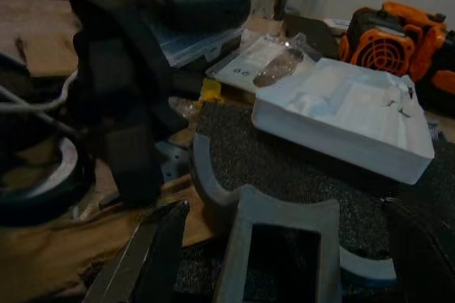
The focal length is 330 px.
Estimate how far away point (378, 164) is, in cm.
18.5
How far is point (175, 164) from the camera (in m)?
0.220
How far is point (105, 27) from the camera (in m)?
0.170
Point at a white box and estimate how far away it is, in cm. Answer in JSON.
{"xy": [349, 117], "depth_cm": 19.9}
